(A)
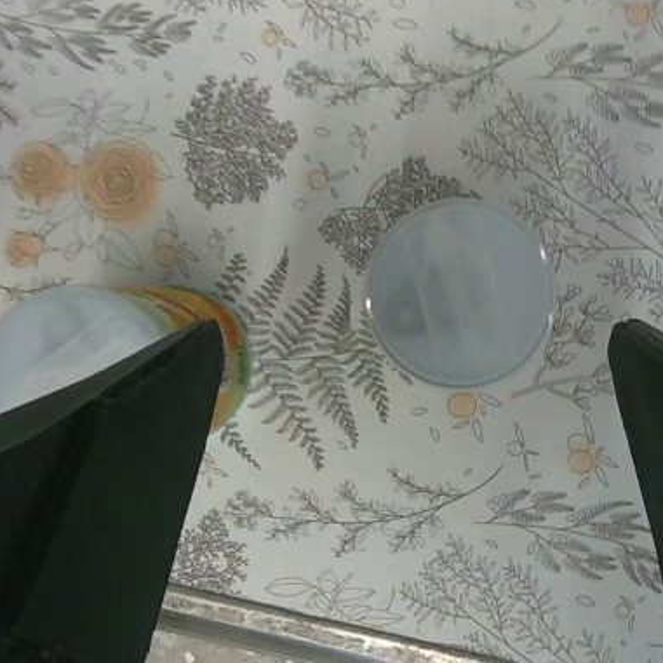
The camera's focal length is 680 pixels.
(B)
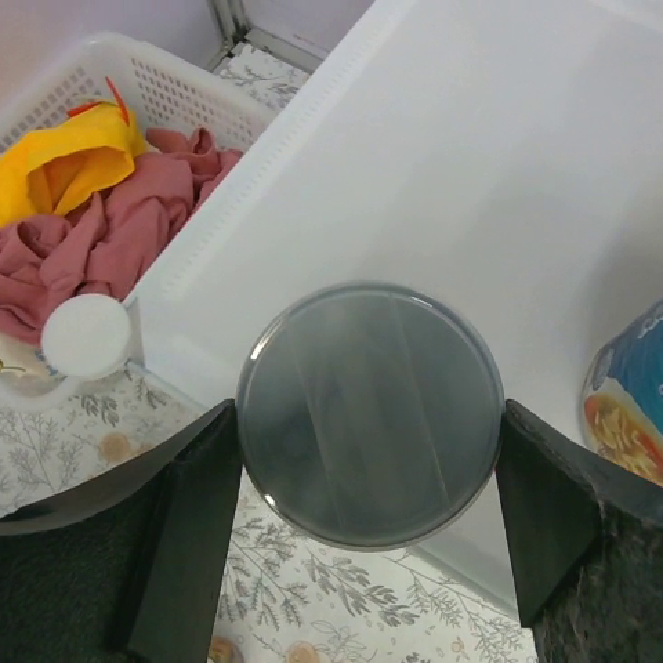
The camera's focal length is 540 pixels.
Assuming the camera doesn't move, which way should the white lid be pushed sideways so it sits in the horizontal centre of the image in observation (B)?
Right

